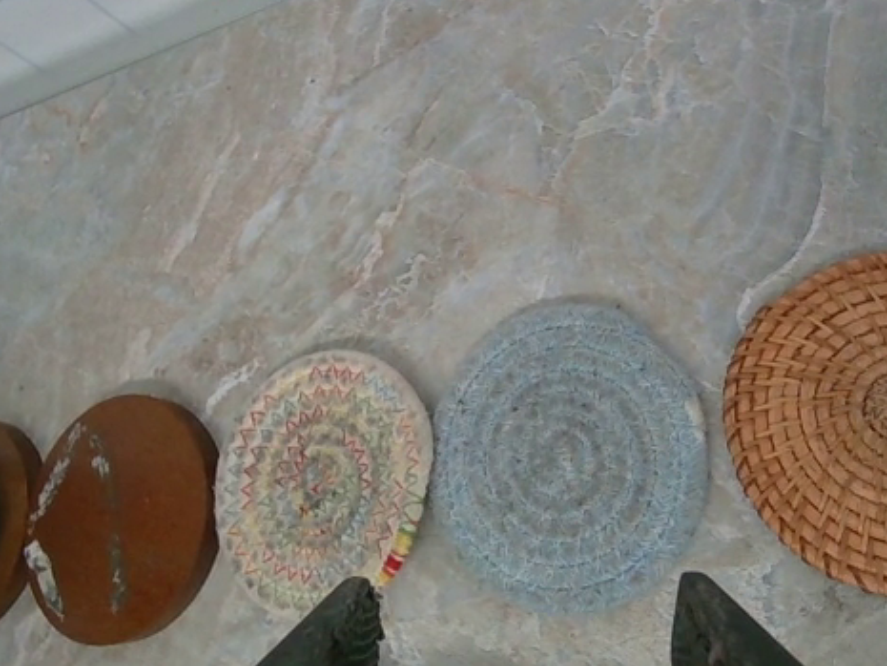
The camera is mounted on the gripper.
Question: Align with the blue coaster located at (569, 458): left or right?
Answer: Right

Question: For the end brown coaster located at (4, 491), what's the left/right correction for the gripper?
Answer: 24.9 centimetres left

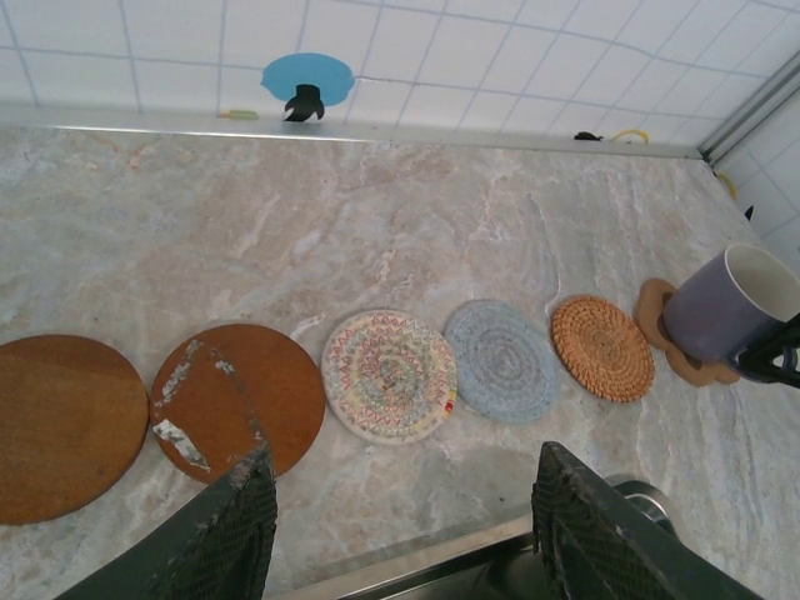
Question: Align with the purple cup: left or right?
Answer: Right

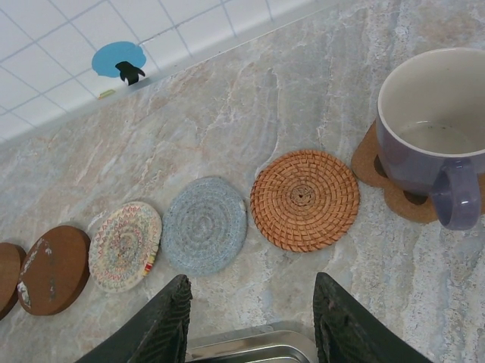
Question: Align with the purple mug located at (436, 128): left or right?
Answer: Right

